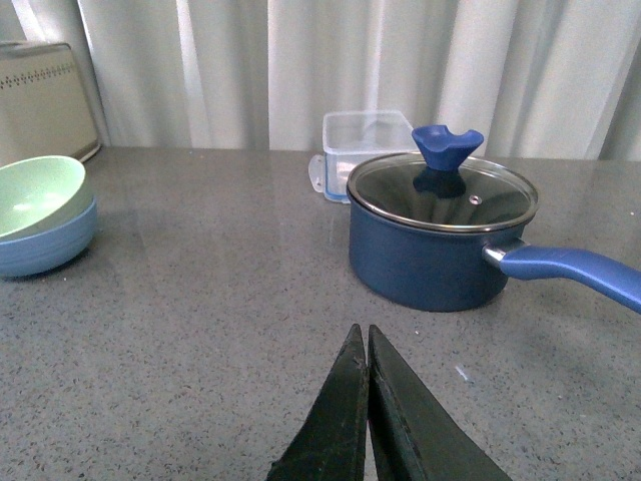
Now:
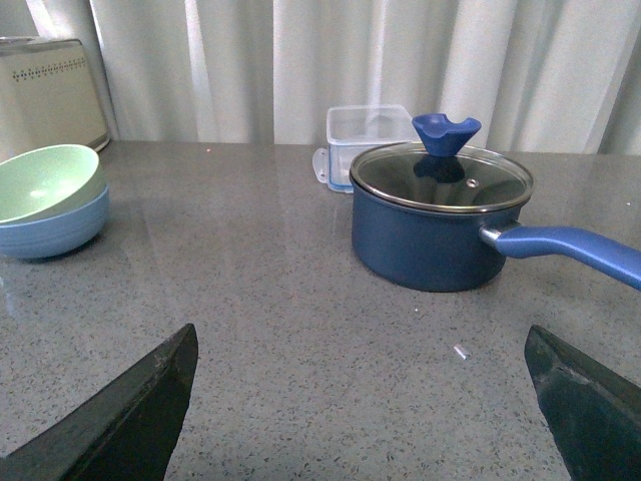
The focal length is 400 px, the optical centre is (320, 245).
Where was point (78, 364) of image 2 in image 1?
[60, 395]
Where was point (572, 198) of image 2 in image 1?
[574, 208]
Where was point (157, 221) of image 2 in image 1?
[148, 234]
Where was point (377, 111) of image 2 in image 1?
[374, 117]
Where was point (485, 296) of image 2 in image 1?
[488, 315]
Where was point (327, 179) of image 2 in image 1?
[323, 189]
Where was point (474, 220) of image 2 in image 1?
[477, 240]
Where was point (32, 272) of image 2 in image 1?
[15, 291]
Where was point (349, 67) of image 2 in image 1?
[345, 72]
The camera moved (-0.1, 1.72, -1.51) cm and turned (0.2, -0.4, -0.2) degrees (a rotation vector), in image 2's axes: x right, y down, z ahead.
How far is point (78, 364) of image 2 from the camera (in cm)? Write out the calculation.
Match in image 1: (60, 395)
Lens distortion: small
Without the rotation = (60, 395) rotated by (-0.2, 0.4, 0.2) degrees = (63, 395)
Parallax in y = 395 − 364 = 31 px
Pixels from centre = 395 − 245 = 150 px
Depth = (focal length × move down − pixels from centre × move ahead) ÷ parallax = (400 × 1.72 − 150 × (-1.51)) ÷ 31 = (688 − (-226.5)) ÷ 31 = 914.5 ÷ 31 = 29.5 cm
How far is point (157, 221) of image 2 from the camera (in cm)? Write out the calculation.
Match in image 1: (148, 234)
Lens distortion: small
Without the rotation = (148, 234) rotated by (-0.2, 0.4, 0.2) degrees = (151, 235)
Parallax in y = 235 − 221 = 14 px
Pixels from centre = 235 − 245 = -10 px
Depth = (focal length × move down − pixels from centre × move ahead) ÷ parallax = (400 × 1.72 − (-10) × (-1.51)) ÷ 14 = (688 − 15.1) ÷ 14 = 672.9 ÷ 14 = 48.1 cm
